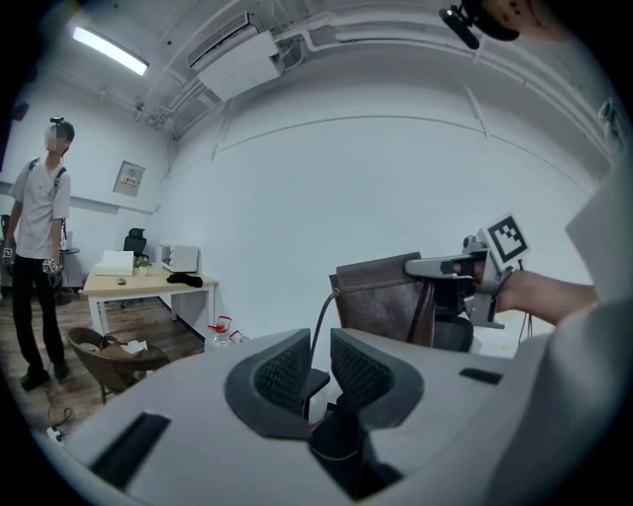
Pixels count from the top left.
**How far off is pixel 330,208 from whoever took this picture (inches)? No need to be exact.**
about 35 inches

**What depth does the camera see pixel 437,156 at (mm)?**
about 681 millimeters

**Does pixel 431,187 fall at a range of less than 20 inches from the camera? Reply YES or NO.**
NO

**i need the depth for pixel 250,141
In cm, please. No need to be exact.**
about 119 centimeters

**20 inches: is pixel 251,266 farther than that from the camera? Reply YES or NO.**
YES

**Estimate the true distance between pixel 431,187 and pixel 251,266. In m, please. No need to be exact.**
about 1.29 meters

